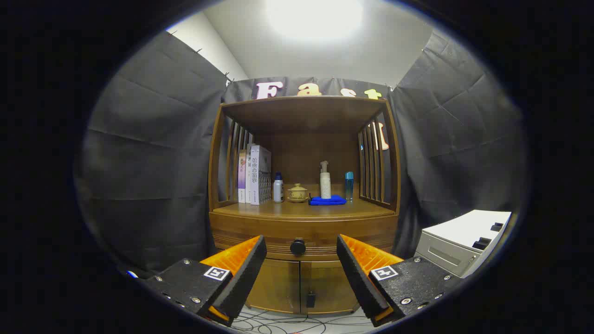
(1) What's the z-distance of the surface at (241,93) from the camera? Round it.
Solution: approximately 97 centimetres
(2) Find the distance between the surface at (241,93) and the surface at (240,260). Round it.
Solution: approximately 126 centimetres
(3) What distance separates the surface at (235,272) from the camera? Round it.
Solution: approximately 7 centimetres
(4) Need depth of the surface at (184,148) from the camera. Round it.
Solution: approximately 71 centimetres
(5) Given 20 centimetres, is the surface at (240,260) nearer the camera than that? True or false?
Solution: true
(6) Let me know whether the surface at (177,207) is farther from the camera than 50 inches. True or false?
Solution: false
